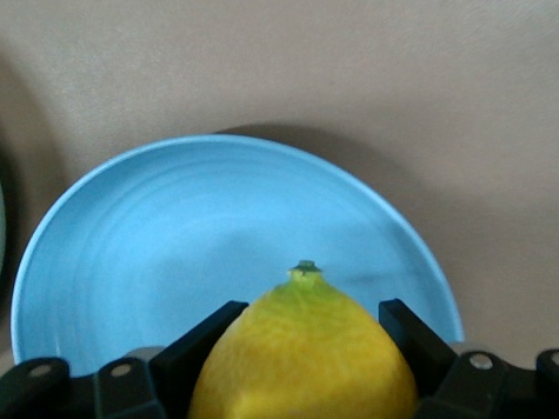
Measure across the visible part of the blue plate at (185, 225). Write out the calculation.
Real size: about 16.8 cm
Edges: (20, 266), (413, 230)
Apparent size = sqrt((413 - 20)^2 + (266 - 230)^2) = 395 px
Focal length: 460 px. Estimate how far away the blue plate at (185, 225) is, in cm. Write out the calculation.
Depth = focal length * real size / apparent size = 460 * 16.8 / 395 = 19.6 cm
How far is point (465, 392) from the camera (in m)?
0.094
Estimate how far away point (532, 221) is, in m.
0.196
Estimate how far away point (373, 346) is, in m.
0.109
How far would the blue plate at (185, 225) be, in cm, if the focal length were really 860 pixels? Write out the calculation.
Depth = focal length * real size / apparent size = 860 * 16.8 / 395 = 36.6 cm
